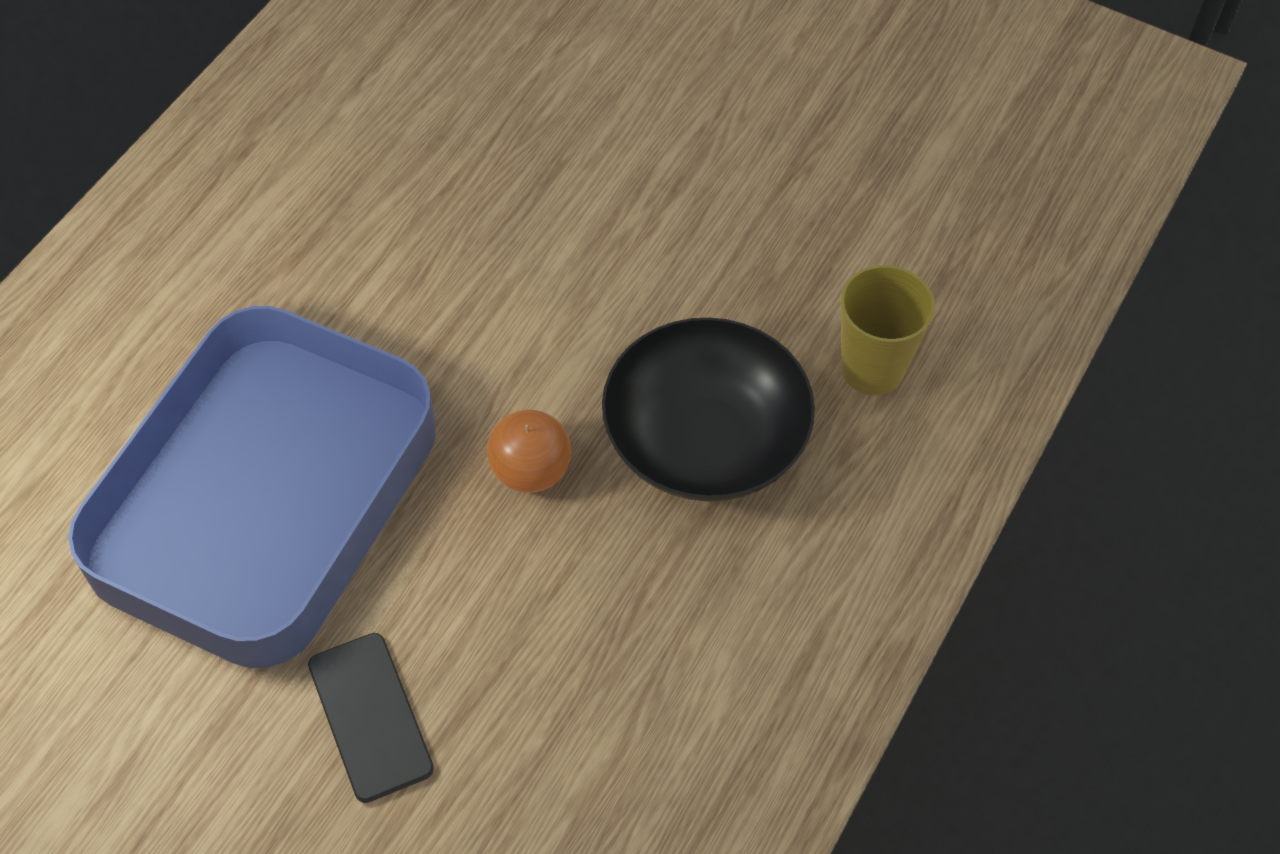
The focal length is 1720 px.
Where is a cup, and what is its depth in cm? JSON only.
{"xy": [882, 315], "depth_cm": 166.4}
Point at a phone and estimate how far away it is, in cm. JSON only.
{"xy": [370, 717], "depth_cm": 148.5}
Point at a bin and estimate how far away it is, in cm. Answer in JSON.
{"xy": [255, 485], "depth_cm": 160.9}
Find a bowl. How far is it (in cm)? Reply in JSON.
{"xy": [708, 409], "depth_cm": 165.6}
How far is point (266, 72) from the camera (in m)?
1.882
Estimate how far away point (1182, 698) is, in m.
2.256
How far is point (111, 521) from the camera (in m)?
1.588
